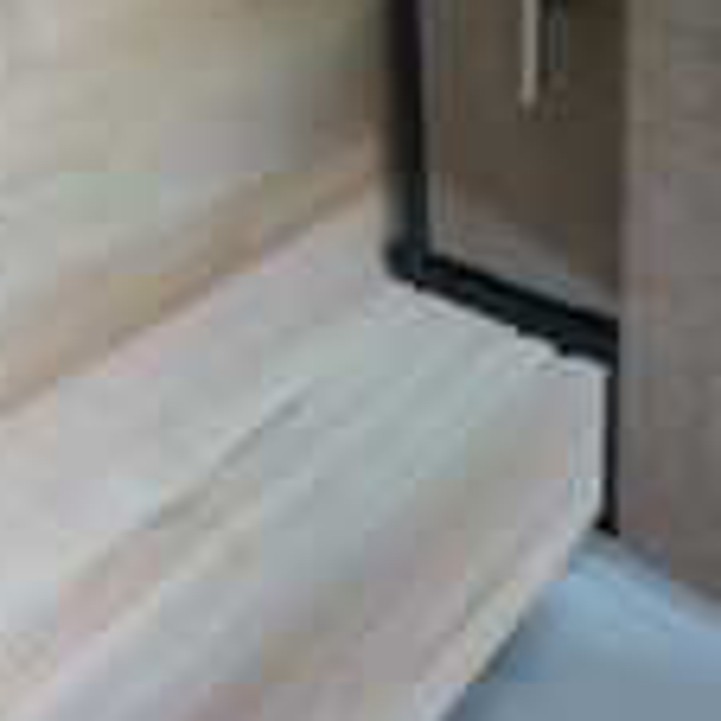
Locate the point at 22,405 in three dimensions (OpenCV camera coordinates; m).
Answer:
(-0.160, 0.016, 0.377)

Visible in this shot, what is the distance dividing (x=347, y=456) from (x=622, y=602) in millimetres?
447

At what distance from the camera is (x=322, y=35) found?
0.473 meters

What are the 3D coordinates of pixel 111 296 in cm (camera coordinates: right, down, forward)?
(-12.6, -2.4, 40.1)

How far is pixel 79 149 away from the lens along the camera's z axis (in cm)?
37.7

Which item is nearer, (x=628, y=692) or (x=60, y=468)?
(x=60, y=468)

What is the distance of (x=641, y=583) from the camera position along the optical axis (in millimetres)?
875

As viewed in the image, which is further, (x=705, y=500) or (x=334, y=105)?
(x=334, y=105)

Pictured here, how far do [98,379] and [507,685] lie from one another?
1.655 feet

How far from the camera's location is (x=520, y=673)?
0.772 metres

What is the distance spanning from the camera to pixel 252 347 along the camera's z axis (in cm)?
47.1

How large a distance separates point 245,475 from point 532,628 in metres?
0.437

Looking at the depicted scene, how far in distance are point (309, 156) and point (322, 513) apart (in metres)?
0.181

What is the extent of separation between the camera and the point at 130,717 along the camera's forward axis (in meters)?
0.450

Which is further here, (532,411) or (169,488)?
(532,411)

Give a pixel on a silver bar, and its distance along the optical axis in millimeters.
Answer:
[539, 35], 406 millimeters

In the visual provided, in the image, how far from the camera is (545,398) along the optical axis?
73.4 centimetres

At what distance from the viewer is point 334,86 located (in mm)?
487
